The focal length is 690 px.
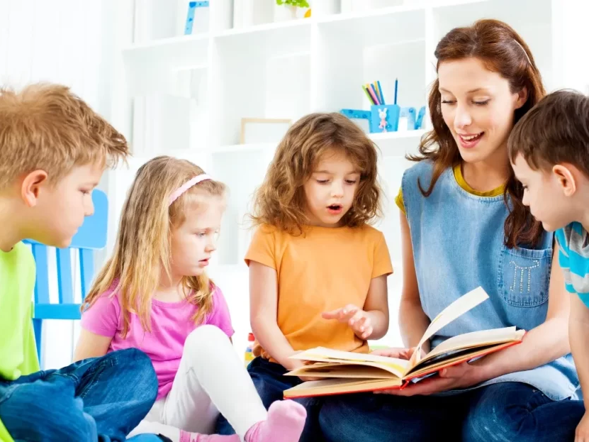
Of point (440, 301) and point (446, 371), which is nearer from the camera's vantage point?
point (446, 371)

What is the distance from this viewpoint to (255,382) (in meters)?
1.33

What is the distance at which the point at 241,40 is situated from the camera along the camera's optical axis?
2.46 meters

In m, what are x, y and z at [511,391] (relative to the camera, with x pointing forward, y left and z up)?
(1.08, -0.34, -0.27)

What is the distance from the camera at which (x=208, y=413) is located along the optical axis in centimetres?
127

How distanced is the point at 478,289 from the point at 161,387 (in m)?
0.68

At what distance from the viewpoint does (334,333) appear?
1436mm

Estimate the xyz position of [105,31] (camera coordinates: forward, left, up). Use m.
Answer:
(2.70, 0.73, 0.73)

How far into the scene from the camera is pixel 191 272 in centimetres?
146

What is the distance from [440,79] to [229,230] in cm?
131

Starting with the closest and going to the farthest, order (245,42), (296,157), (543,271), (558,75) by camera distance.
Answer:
(543,271), (296,157), (558,75), (245,42)

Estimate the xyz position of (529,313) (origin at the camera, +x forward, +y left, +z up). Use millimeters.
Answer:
(1256, -431, -169)

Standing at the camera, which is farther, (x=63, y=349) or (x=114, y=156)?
(x=63, y=349)

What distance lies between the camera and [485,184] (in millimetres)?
1334

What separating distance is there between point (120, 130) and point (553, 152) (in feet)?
6.27

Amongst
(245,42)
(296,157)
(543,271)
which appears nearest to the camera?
(543,271)

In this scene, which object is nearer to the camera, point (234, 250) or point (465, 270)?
point (465, 270)

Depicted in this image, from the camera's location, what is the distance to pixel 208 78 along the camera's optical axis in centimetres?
245

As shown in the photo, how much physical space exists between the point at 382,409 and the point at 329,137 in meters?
0.62

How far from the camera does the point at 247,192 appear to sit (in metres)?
2.50

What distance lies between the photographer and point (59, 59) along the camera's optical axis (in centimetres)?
254

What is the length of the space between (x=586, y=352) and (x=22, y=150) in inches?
34.9

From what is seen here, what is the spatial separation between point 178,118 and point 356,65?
2.26ft
